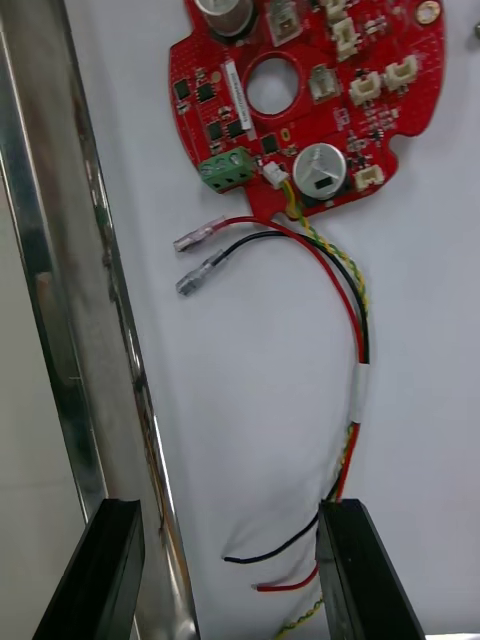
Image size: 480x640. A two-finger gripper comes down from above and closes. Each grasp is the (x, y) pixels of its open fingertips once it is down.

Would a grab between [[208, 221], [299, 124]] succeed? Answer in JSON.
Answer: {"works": false, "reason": "slips"}

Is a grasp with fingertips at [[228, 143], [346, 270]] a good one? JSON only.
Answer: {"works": false, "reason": "slips"}

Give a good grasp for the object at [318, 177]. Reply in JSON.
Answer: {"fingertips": [[270, 200], [378, 152]]}

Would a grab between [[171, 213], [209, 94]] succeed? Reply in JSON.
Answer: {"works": false, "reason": "slips"}

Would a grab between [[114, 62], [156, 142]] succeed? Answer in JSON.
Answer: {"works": false, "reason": "misses"}

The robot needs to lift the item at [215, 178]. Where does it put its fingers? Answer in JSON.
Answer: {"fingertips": [[211, 127], [248, 212]]}

